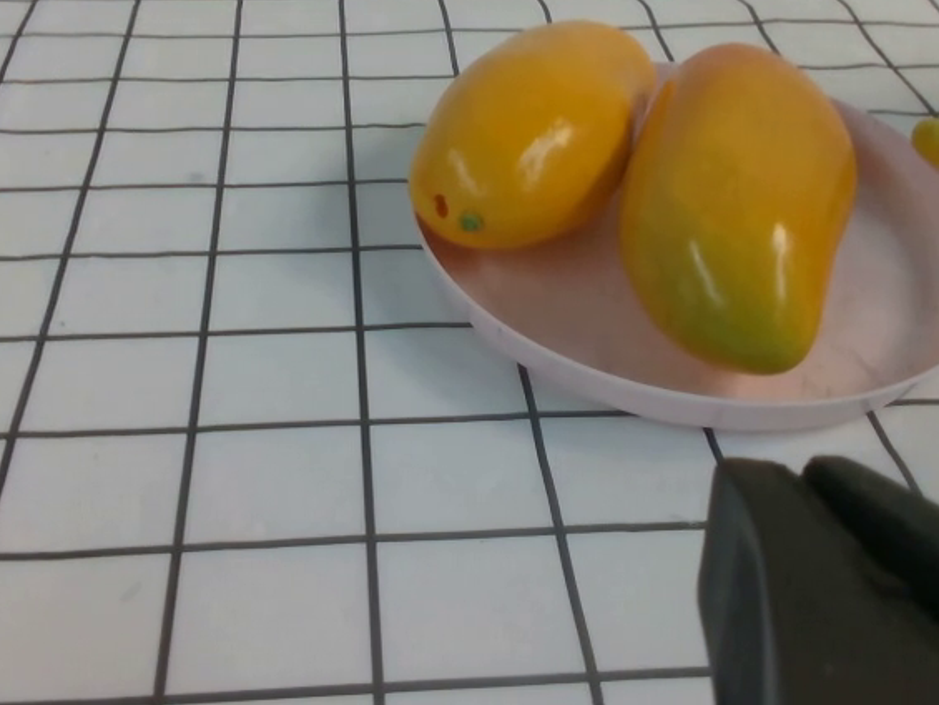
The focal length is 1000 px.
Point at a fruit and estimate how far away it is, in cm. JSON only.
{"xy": [740, 175], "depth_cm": 27.5}
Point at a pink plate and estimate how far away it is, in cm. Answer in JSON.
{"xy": [585, 336], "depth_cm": 30.9}
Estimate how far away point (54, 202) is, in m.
0.365
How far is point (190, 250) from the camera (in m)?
0.344
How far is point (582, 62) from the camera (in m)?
0.321
